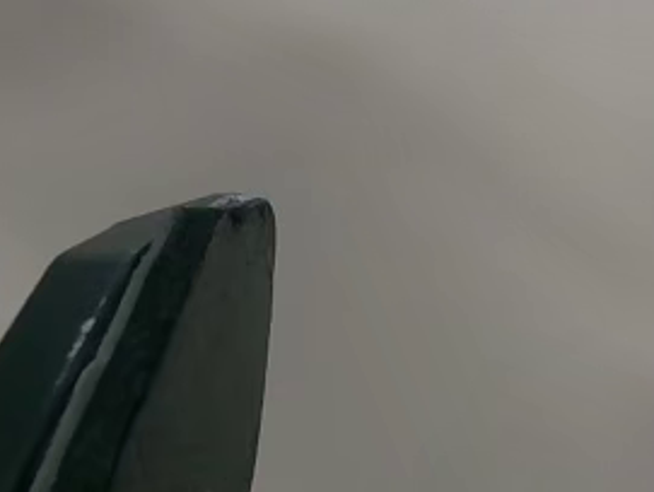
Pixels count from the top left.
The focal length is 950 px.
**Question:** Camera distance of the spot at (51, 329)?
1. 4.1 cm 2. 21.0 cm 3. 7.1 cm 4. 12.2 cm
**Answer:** 3

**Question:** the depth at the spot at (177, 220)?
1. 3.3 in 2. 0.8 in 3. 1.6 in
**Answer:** 1

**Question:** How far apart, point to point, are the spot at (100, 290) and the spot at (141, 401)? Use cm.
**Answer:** 1.2 cm

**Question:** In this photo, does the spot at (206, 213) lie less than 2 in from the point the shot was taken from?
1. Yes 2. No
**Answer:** 2

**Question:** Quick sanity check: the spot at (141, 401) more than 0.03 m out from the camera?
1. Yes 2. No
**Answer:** 1

